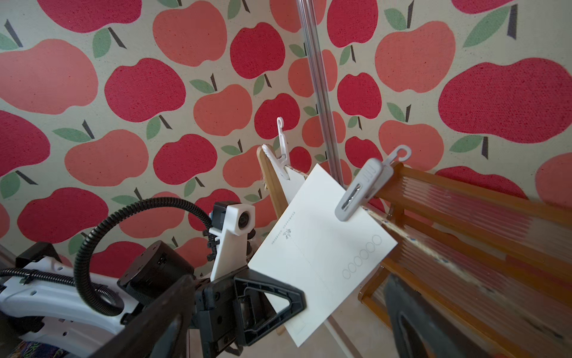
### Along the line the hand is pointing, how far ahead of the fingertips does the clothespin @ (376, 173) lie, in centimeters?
7.0

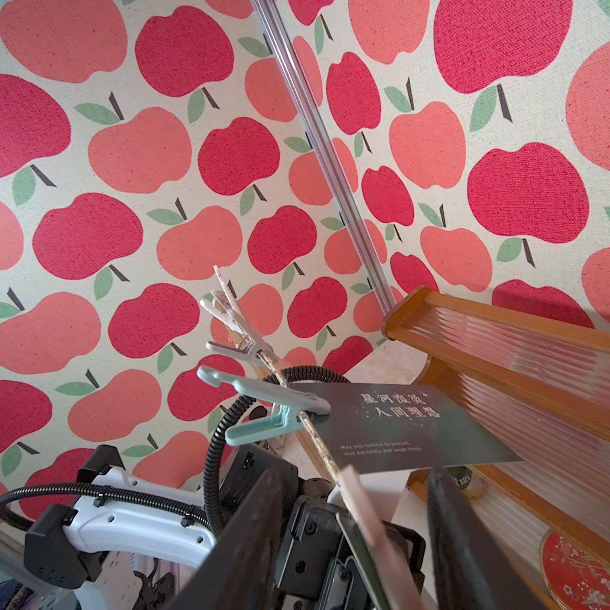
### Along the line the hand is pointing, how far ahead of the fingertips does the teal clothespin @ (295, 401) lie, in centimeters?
8.0

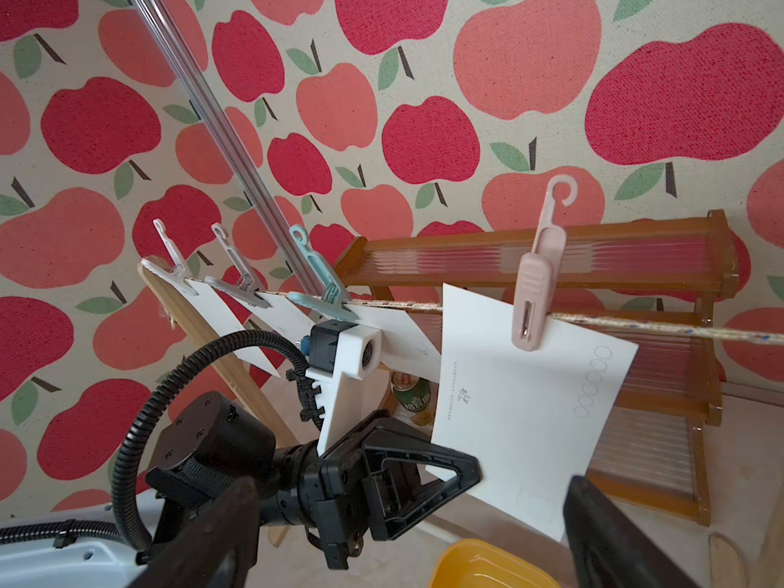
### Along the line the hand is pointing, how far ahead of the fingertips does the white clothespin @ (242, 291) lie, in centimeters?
21.6

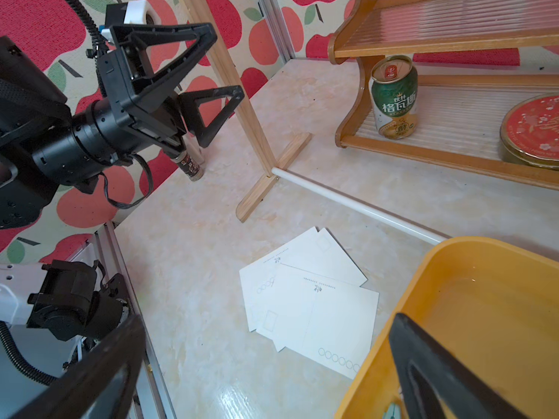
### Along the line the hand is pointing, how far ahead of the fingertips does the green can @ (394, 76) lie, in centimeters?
32.4

